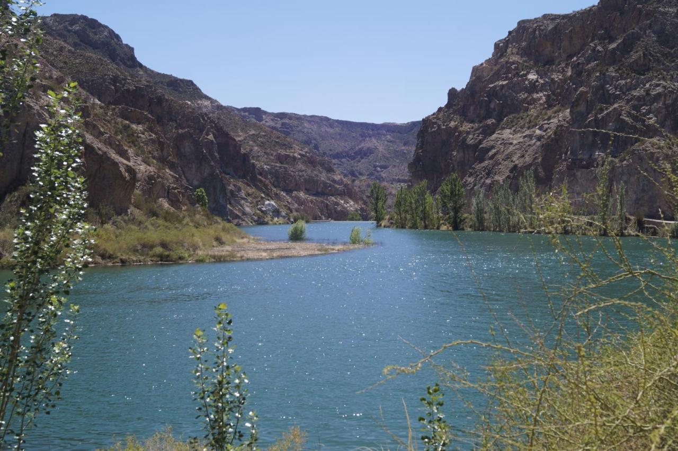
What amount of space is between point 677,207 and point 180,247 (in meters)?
44.0

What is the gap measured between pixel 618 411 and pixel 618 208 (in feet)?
217

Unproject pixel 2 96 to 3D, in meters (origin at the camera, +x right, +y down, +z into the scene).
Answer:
(-3.22, -1.24, 5.29)

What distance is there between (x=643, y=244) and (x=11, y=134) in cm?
4636

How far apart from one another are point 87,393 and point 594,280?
12597mm

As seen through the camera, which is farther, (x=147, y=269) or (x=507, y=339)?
(x=147, y=269)

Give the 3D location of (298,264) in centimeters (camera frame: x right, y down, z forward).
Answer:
(-313, 300, 4262)

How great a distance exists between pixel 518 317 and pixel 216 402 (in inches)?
649

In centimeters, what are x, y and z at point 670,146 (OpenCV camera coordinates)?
(264, -62, 439)

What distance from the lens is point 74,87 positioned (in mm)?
6285

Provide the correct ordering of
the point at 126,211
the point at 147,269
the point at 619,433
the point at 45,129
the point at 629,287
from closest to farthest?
the point at 619,433, the point at 45,129, the point at 629,287, the point at 147,269, the point at 126,211

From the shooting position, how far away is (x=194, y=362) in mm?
15586

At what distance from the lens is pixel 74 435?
35.8 ft

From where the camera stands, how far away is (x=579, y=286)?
5188mm

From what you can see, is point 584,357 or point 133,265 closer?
point 584,357

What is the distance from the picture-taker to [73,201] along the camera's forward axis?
20.0 ft

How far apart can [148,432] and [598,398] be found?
10201 mm

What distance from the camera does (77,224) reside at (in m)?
5.91

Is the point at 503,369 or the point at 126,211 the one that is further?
the point at 126,211

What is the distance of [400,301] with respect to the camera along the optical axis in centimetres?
2581

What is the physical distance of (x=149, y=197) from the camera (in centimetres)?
5572

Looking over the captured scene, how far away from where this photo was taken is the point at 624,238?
210ft

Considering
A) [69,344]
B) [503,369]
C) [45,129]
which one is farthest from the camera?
[69,344]
